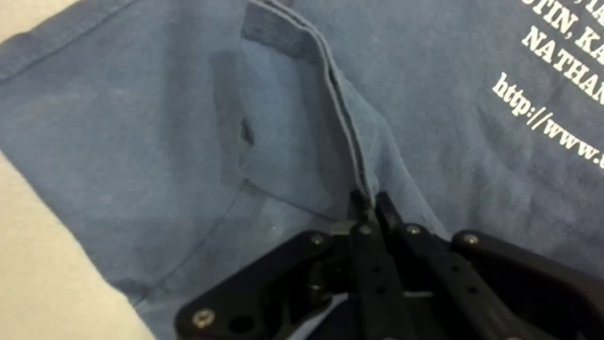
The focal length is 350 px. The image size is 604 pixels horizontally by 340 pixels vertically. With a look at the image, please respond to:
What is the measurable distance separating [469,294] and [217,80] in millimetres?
149

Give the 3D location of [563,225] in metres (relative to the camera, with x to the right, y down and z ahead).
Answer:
(0.151, 0.032, 0.202)

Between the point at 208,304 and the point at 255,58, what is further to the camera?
the point at 255,58

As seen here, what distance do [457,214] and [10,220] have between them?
25.0cm

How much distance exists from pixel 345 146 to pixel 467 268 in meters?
0.09

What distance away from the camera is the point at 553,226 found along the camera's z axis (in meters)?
0.20

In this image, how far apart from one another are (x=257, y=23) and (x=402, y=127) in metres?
0.09

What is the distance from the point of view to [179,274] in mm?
199

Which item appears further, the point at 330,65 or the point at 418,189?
the point at 418,189

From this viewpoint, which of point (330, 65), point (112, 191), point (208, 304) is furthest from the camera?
point (112, 191)

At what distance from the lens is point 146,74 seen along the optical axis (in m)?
0.18

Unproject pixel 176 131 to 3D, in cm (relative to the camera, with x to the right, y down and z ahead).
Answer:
(-6.8, -2.2, 18.5)

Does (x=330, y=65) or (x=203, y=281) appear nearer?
(x=330, y=65)

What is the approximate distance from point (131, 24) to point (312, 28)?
9.1cm

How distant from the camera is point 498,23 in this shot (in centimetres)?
17.5

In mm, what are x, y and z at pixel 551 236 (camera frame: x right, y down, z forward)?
(145, 38, 203)

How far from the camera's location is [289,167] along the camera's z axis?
0.19 m

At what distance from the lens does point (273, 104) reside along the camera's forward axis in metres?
0.18

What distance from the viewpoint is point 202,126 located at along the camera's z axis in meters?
0.18

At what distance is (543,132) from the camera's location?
7.53 inches

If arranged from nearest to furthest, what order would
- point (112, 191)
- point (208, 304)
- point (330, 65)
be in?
point (208, 304)
point (330, 65)
point (112, 191)

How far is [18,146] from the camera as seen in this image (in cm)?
18.1

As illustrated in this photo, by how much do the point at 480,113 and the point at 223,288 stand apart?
0.520 feet
